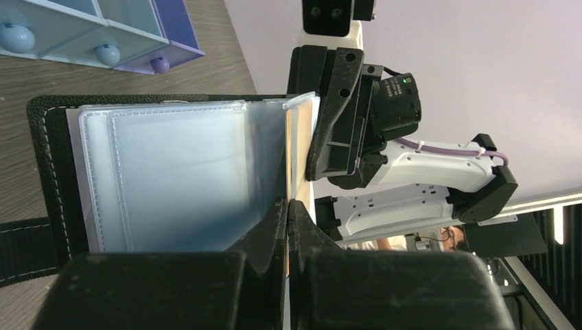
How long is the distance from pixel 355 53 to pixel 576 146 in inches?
32.79

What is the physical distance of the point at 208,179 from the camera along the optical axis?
0.124m

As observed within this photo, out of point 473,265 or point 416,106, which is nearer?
point 473,265

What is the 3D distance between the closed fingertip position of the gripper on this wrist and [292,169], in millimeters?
17

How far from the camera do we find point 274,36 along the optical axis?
2.383 ft

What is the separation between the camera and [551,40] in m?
0.659

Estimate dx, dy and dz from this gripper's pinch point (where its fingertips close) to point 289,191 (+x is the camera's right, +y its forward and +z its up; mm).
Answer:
(3, -3, 6)

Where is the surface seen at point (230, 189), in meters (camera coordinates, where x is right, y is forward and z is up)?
(-0.026, 0.130, -0.010)

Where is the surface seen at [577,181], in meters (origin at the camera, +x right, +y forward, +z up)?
(0.748, 0.766, -0.041)

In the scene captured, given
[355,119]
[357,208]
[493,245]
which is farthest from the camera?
[493,245]

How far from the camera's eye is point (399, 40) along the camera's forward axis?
2.279 feet

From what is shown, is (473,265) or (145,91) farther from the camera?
(145,91)

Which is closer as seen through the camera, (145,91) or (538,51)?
(145,91)

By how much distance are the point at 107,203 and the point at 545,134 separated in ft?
3.105

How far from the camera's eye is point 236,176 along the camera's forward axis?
0.429ft

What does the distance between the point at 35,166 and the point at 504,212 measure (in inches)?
39.25

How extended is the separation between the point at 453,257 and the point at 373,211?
50.5 cm

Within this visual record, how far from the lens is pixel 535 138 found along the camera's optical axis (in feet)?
2.425

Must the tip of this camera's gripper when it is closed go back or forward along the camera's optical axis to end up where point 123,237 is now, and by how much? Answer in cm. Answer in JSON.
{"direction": "back", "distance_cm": 3.9}

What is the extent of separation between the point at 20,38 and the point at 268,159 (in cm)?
18.6

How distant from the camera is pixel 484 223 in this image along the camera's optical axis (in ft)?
3.013

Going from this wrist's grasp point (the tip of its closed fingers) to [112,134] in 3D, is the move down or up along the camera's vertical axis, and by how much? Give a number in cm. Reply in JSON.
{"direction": "up", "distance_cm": 2.9}

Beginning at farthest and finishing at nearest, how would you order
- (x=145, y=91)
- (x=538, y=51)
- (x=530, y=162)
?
(x=530, y=162)
(x=538, y=51)
(x=145, y=91)

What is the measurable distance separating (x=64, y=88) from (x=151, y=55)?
87mm

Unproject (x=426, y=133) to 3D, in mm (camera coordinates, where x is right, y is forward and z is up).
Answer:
(351, 766, 83)

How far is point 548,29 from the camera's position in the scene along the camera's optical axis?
0.652 meters

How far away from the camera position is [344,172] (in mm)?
239
